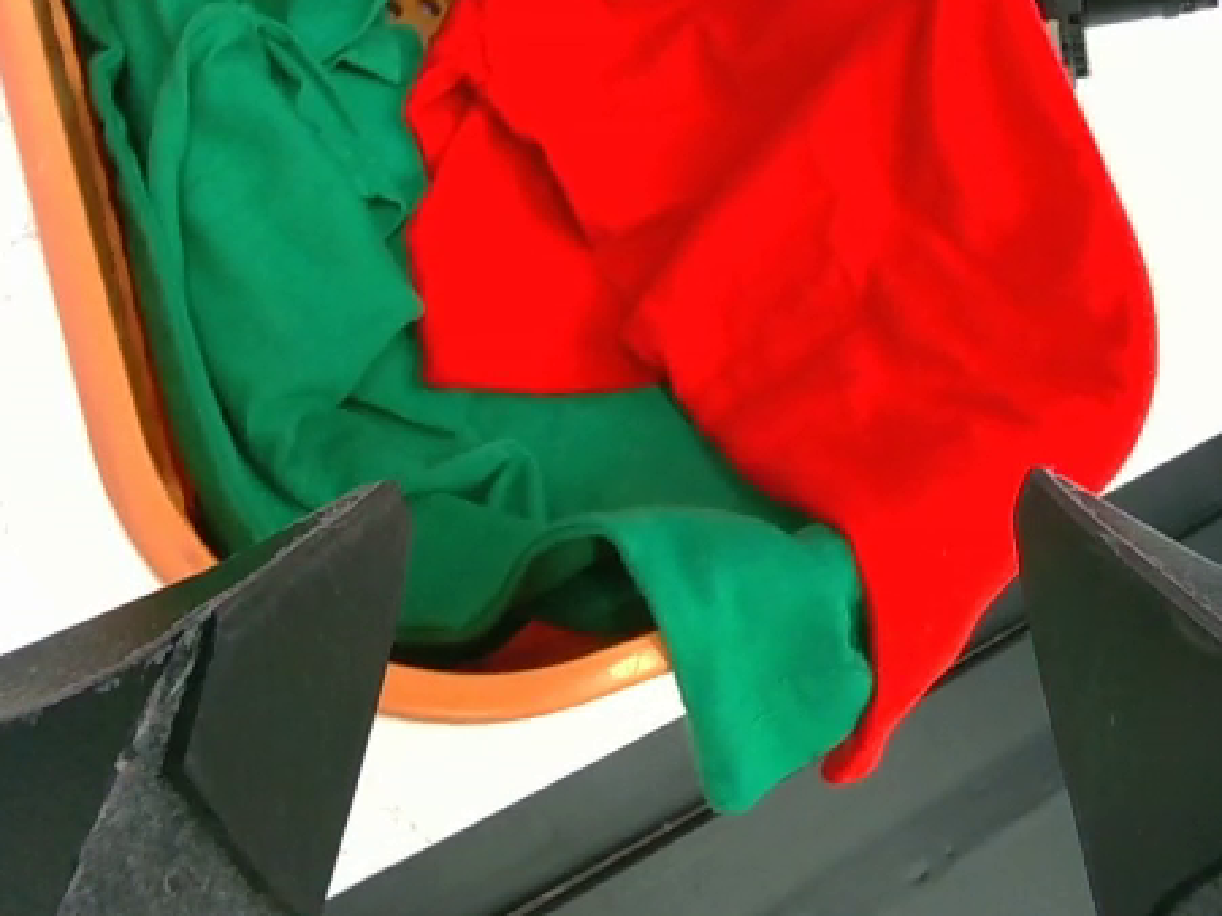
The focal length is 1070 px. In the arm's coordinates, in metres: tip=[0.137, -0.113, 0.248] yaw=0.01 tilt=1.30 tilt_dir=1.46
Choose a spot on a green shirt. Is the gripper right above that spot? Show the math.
Green shirt: pixel (245, 182)
Going straight down, the gripper lands at: (487, 645)
Offset right in the picture: about -0.078 m
Offset up in the picture: about 0.135 m
Picture right, in the arm's axes = (cos(yaw), sin(yaw)) = (cos(0.01), sin(0.01)) = (1.000, 0.010)
Picture up, in the arm's axes = (-sin(yaw), cos(yaw)) = (-0.010, 1.000)
Move = offset right * picture right + offset up * picture up = -0.078 * (1.000, 0.010) + 0.135 * (-0.010, 1.000) = (-0.079, 0.134) m
Target = tip + move = (0.137, -0.113) + (-0.079, 0.134) = (0.058, 0.021) m
Distance to move = sqrt((-0.079)^2 + 0.134^2) = 0.156 m
Lined up (within 0.02 m)? 0.156 >= 0.02, so no
